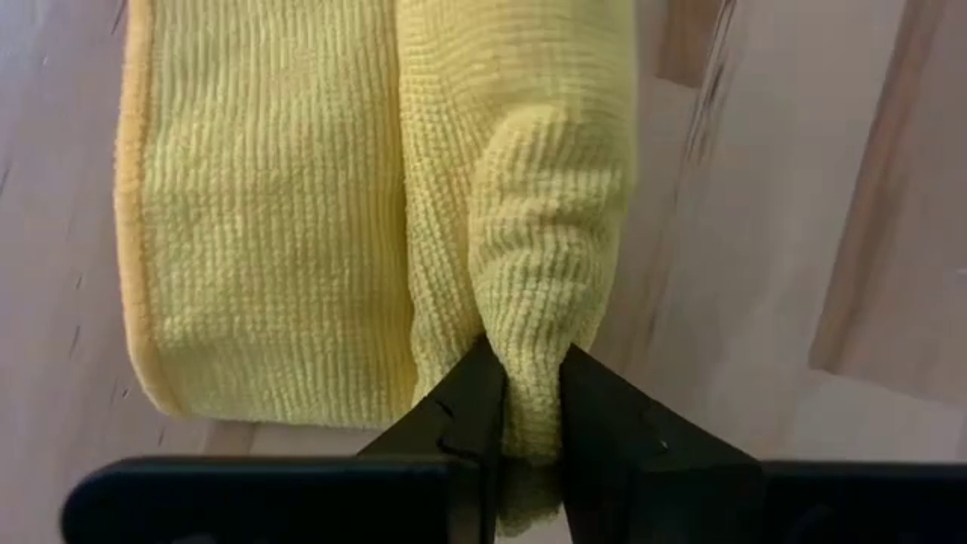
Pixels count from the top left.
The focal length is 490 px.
**Measure how far the yellow towel located at (373, 144) is from the gripper's fingertips. [centimeters]**
6 centimeters

